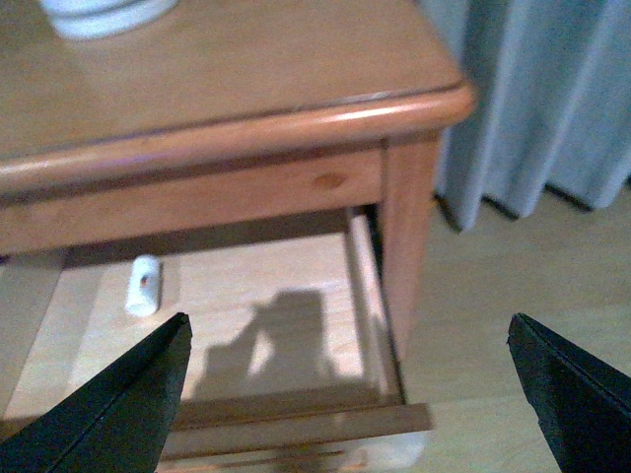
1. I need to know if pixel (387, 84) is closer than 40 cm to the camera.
Yes
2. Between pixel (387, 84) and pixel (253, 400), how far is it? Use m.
Best guess: 0.273 m.
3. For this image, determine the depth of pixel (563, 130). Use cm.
Somewhere near 62.6 cm.
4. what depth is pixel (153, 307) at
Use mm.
The camera is 392 mm from pixel (153, 307).
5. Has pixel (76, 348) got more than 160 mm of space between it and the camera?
Yes
